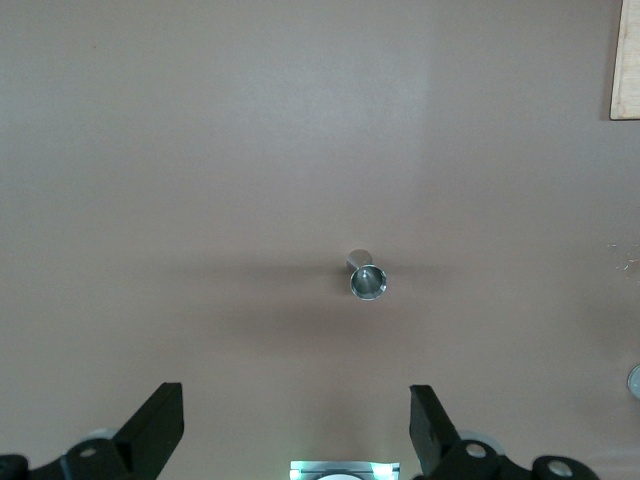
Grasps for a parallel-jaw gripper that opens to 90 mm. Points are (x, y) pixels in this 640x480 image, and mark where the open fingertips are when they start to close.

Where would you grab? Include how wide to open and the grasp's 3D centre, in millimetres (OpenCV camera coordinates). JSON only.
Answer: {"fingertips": [[344, 287], [389, 266]], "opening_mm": 68, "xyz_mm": [60, 46, 536]}

